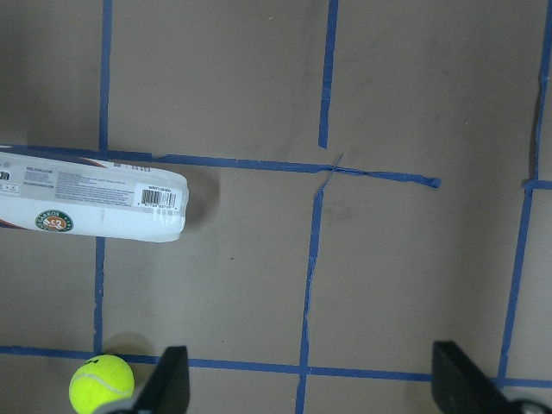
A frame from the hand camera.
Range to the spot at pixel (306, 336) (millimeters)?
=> 473 mm
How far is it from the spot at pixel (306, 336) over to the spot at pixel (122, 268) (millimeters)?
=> 228 mm
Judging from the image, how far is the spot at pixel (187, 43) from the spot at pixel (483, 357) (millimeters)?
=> 496 mm
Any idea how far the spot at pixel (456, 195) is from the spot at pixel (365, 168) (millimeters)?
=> 109 mm
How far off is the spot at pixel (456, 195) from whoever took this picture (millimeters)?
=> 453 mm
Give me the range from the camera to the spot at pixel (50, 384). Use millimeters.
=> 479 mm
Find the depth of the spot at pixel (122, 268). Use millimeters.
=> 463 mm
